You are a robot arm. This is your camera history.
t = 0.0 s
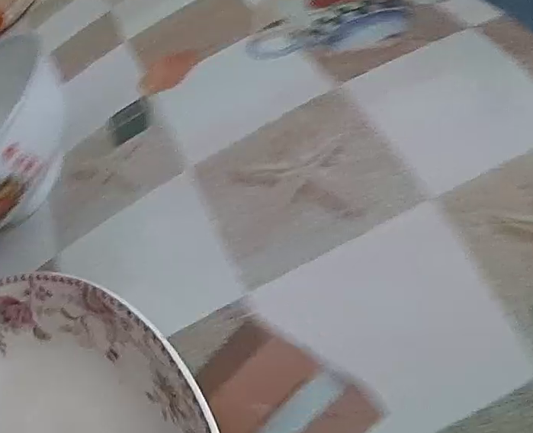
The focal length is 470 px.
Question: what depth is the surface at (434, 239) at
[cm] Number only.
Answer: 13.9

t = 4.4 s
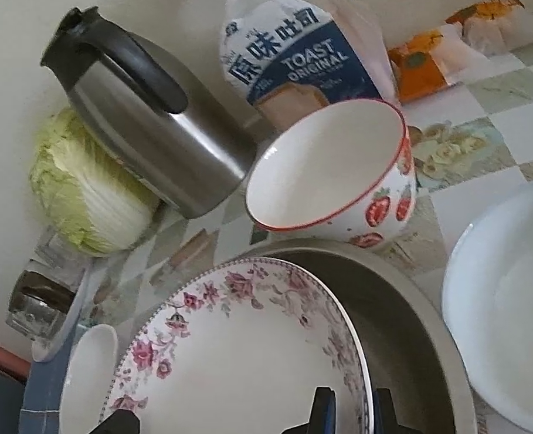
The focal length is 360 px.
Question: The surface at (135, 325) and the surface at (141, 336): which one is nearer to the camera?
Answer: surface at (141, 336)

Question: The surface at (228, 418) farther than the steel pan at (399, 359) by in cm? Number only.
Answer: 4.6

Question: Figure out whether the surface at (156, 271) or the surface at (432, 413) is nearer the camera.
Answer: surface at (432, 413)

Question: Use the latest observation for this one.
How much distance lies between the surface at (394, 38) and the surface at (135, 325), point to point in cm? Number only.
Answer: 45.8

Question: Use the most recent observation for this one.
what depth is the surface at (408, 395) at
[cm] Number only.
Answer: 11.3

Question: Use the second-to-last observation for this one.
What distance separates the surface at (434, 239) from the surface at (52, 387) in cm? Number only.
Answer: 13.3

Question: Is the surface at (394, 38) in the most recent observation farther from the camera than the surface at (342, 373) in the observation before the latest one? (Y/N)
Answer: Y

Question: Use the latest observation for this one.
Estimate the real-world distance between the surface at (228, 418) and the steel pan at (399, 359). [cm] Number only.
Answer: 10.2

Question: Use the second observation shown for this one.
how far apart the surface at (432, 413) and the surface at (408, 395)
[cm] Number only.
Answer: 1.4

